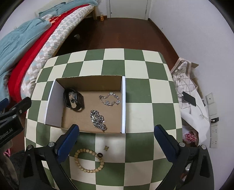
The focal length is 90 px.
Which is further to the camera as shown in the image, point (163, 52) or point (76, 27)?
point (76, 27)

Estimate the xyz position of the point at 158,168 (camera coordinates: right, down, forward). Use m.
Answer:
(0.115, 0.186, 0.170)

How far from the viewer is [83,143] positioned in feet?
0.66

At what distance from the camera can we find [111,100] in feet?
0.78

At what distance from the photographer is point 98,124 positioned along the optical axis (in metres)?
0.21

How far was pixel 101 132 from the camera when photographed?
0.21 metres

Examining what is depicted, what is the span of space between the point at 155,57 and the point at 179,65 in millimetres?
364

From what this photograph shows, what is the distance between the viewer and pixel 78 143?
7.84 inches

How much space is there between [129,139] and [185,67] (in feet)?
2.20

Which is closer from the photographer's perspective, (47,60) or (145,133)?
(145,133)

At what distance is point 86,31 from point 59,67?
1346 mm

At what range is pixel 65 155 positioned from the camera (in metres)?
0.07

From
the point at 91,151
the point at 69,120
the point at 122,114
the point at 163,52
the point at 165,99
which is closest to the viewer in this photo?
the point at 122,114

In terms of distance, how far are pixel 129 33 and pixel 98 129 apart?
4.586 feet

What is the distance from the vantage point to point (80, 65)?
289 mm

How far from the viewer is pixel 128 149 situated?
0.20m

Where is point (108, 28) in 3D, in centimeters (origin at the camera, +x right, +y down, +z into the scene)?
(-12.5, -116.9, 115.0)
